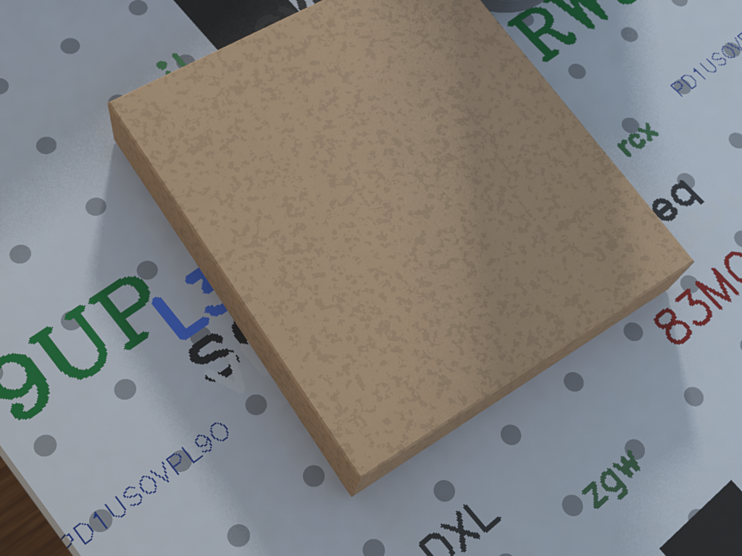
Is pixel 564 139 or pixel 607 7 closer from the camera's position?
pixel 564 139

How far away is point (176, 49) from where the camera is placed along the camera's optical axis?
0.452 meters

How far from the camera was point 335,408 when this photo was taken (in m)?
0.370

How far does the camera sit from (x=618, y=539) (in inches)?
15.48

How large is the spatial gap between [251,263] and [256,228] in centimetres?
1.4

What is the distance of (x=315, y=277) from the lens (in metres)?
0.388

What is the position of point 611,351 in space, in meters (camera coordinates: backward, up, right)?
(-0.422, -0.029, 0.093)

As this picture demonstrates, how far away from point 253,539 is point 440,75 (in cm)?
19.1

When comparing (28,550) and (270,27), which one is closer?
(270,27)

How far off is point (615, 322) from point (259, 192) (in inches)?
5.77

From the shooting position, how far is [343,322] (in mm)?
383

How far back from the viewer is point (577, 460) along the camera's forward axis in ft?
1.323

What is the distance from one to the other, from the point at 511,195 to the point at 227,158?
0.108m

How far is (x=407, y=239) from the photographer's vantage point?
0.399 m

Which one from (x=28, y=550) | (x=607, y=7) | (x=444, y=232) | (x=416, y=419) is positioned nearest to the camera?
(x=416, y=419)

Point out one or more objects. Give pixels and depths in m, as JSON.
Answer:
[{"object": "box", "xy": [393, 216], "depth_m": 0.402}]

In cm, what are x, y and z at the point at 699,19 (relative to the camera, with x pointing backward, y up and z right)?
(-49.3, 11.7, 14.9)

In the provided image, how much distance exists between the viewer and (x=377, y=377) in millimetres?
376
